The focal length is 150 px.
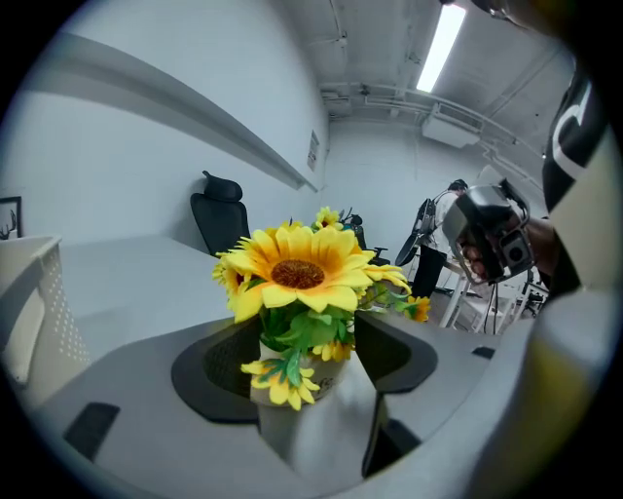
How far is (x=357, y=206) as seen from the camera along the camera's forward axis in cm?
242.3

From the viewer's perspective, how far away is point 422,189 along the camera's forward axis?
206.3 centimetres

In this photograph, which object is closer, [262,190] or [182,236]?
[182,236]

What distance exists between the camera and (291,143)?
1.318m

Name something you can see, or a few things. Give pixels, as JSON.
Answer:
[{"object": "pot", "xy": [326, 382]}]

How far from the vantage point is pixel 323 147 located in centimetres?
222.2

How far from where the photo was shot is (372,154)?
2.198m

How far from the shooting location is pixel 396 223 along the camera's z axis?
2.289 meters

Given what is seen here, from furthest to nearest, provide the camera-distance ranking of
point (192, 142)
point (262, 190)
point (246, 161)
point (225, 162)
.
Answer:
point (262, 190)
point (246, 161)
point (225, 162)
point (192, 142)

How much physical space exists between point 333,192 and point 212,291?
2.549 metres

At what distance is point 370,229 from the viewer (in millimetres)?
2427

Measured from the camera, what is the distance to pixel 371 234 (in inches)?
95.95

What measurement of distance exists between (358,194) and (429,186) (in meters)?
1.283

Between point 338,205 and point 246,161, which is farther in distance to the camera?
point 338,205

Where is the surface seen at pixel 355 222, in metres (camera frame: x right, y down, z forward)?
(0.751, -0.415, 2.366)

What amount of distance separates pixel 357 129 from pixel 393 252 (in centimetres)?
232.5

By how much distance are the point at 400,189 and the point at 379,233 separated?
84.6 cm

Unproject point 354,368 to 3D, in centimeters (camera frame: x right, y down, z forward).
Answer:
(5.3, 14.5, 14.2)
